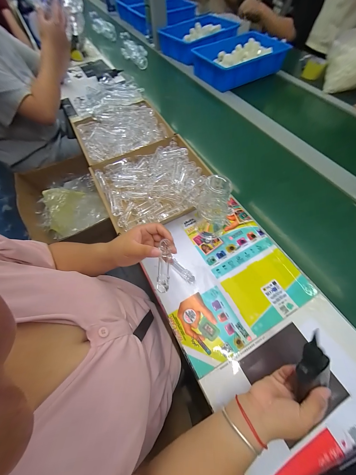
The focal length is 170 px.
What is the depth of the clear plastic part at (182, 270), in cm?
42.8
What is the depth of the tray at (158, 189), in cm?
52.8
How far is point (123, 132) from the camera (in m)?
0.60
